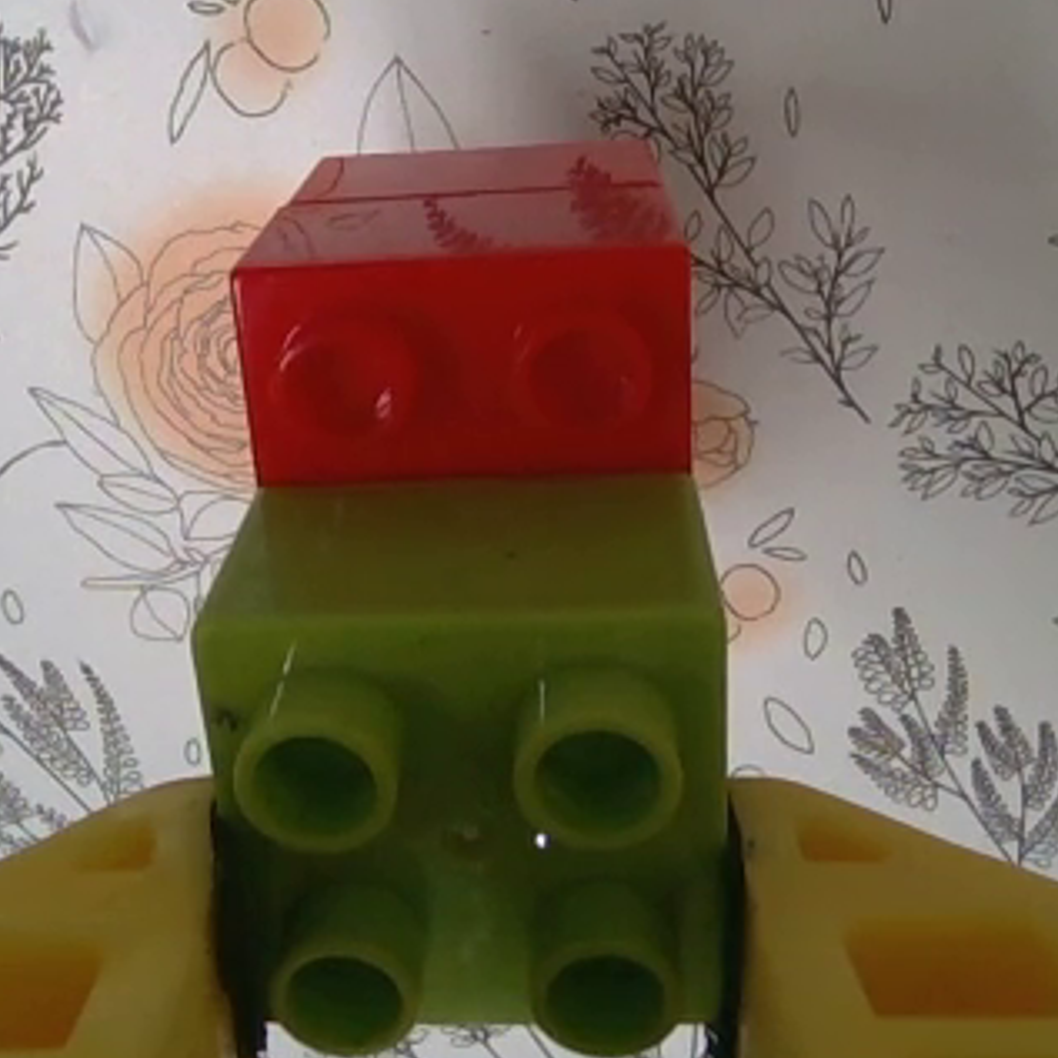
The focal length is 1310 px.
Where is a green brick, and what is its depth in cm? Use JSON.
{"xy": [462, 679], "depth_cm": 7.9}
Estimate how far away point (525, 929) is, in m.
0.084
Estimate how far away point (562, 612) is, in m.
0.078
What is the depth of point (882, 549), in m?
0.177
